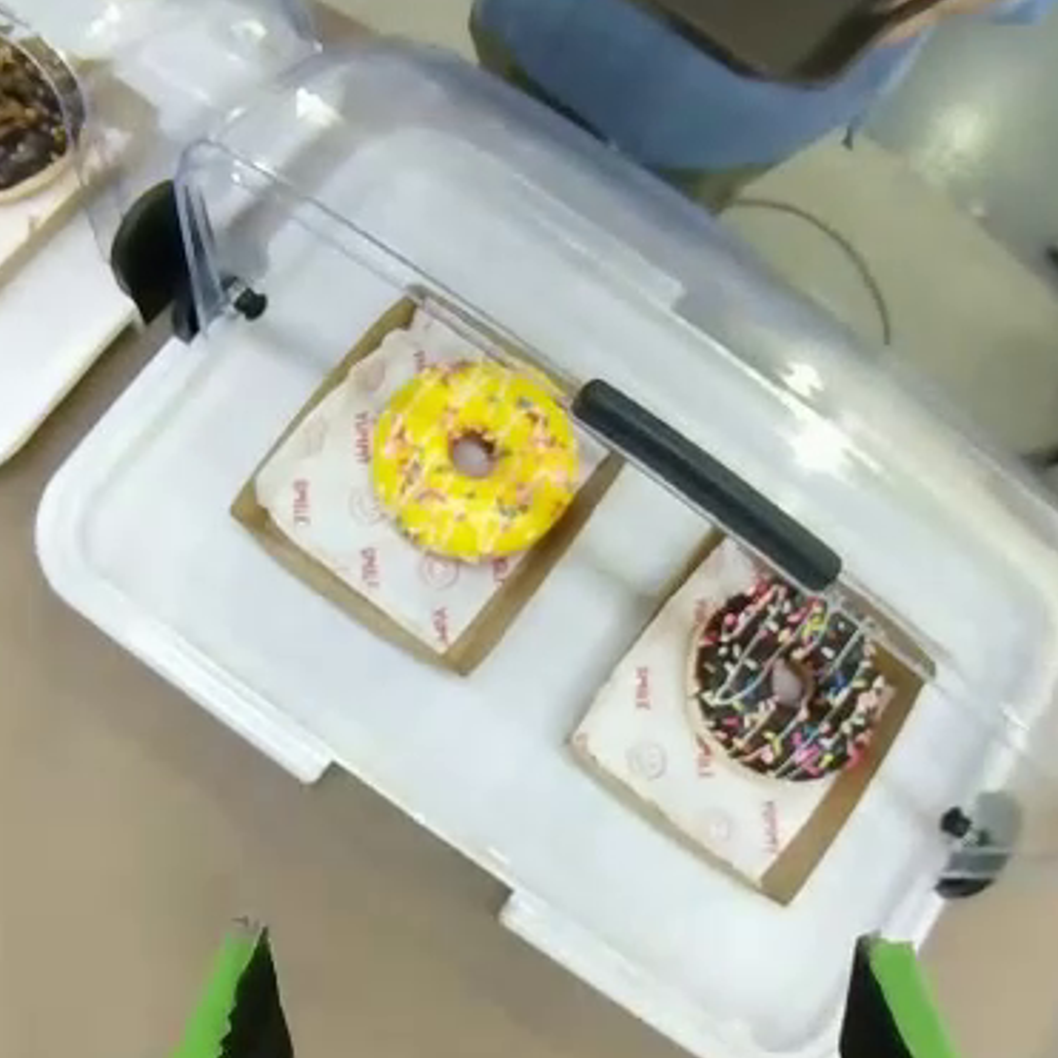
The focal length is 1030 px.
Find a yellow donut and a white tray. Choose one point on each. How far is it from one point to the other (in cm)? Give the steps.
Yellow donut: pixel (477, 457), depth: about 47.7 cm
White tray: pixel (728, 971), depth: about 46.9 cm
Offset across the image: about 27.0 cm
Depth offset = 47.7 - 46.9 = 0.8 cm
Distance = sqrt(offset across the image^2 + depth offset^2) = sqrt(27.0^2 + 0.8^2) = 27.0 cm
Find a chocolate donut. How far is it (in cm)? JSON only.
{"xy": [785, 685], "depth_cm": 46.1}
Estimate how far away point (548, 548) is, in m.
0.467
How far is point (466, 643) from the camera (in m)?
0.472
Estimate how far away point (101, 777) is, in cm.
44.7
